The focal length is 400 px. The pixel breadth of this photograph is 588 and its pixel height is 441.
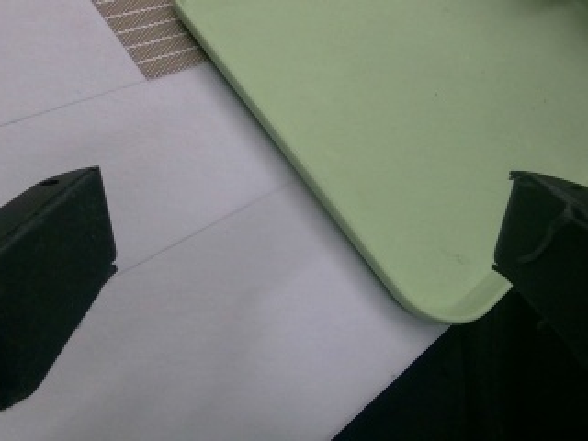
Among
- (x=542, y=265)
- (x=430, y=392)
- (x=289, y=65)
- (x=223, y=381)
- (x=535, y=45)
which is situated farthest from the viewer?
(x=535, y=45)

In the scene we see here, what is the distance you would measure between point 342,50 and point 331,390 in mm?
211

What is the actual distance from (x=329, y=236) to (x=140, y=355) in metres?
0.105

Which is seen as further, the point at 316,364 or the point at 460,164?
the point at 460,164

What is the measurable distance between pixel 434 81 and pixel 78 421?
282 mm

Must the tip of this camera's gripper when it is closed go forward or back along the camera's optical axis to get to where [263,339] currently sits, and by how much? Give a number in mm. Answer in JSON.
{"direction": "forward", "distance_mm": 66}

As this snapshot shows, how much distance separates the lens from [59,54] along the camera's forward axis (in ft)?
0.677

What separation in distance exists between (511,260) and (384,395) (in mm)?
113

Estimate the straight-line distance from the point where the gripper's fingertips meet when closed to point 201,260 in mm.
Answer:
88

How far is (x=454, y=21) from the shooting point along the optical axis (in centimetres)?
32.1

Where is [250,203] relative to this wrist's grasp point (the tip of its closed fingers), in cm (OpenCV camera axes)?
(-2.2, -0.4, 9.4)

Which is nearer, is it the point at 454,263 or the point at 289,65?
the point at 454,263

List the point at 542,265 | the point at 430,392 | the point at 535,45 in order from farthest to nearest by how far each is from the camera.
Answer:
the point at 535,45 → the point at 430,392 → the point at 542,265

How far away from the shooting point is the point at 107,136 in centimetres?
19.4

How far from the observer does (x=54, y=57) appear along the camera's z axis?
20.4 cm

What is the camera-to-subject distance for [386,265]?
20.5 centimetres

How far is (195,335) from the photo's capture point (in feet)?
0.544

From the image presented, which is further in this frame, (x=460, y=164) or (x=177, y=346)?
(x=460, y=164)

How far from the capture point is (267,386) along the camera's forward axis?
0.165m

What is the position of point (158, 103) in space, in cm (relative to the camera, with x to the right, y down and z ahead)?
(-7.3, -6.3, 21.1)

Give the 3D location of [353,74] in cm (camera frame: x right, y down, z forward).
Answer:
(3.9, -9.5, 26.1)

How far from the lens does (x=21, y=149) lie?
17.8 centimetres

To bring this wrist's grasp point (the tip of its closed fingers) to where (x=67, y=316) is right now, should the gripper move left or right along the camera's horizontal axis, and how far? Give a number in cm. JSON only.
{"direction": "left", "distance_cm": 4.3}

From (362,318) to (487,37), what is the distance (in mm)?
264

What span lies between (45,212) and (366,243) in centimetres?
15.6

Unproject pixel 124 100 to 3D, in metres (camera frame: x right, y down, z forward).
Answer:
(-0.090, -0.063, 0.206)

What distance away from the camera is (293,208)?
0.208m
